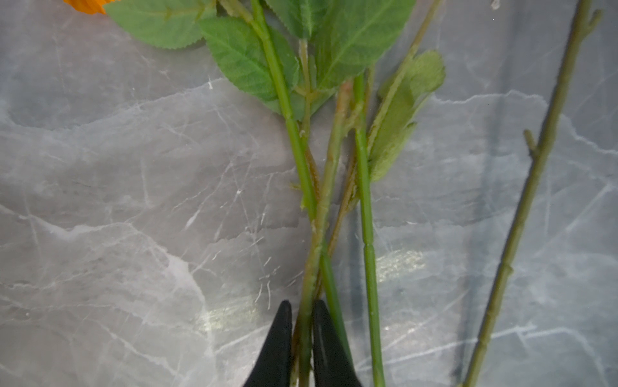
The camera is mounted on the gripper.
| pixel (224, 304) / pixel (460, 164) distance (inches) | 5 |
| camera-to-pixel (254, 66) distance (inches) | 4 |
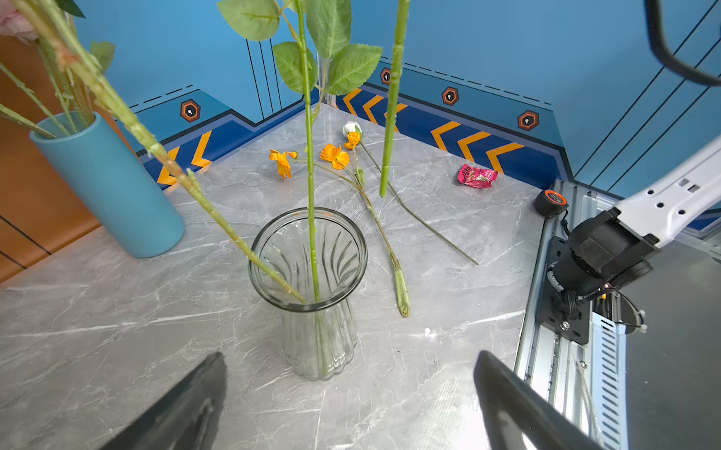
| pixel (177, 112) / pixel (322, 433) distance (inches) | 24 |
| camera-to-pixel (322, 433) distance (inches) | 12 |
